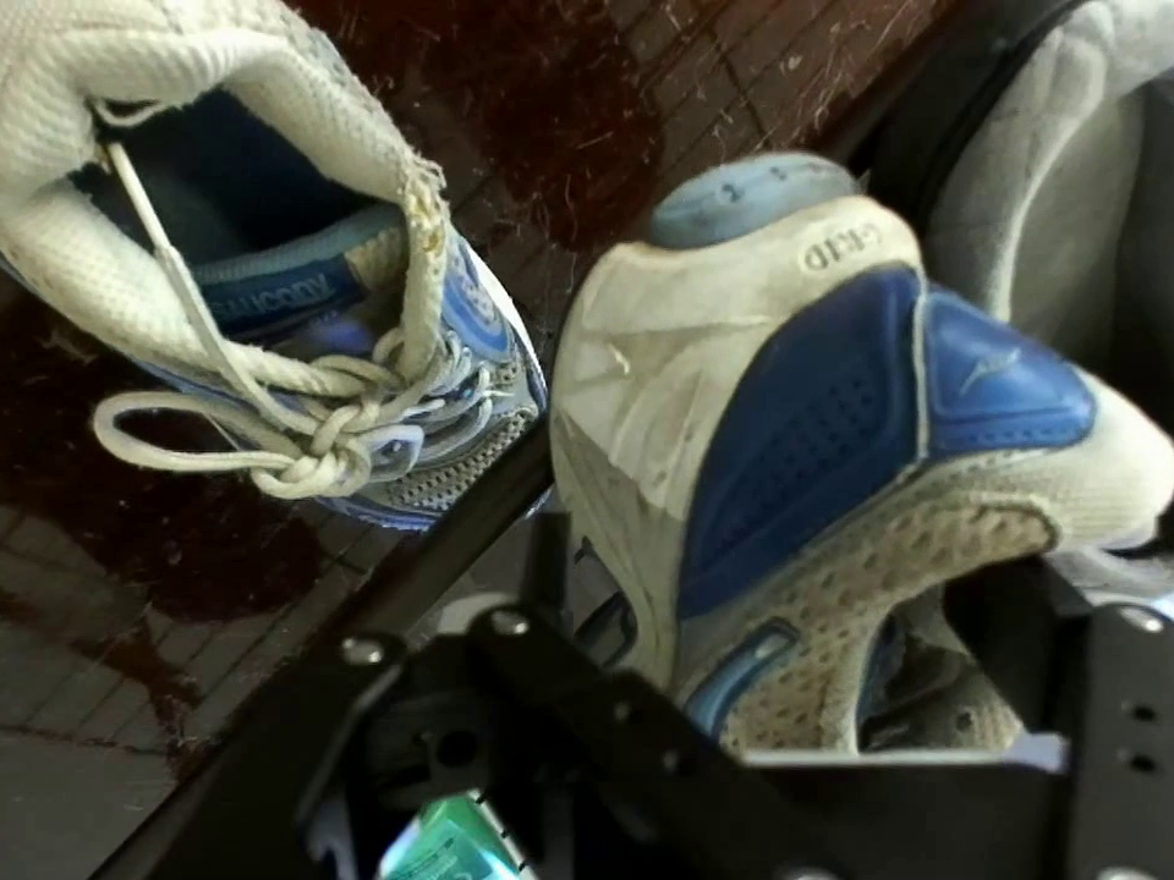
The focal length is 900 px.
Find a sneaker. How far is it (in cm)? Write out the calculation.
Location: (166, 154)
Edge pixels: (70, 318), (383, 111)
Size in pixels = √((383 - 70)² + (318 - 111)²) = 375 px
Actual size ≈ 8.4 cm
Distance from the camera = focal length × actual size / size in pixels = 900 × 8.4 / 375 = 20.2 cm
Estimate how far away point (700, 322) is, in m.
0.160
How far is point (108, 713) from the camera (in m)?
0.394
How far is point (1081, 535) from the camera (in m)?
0.136
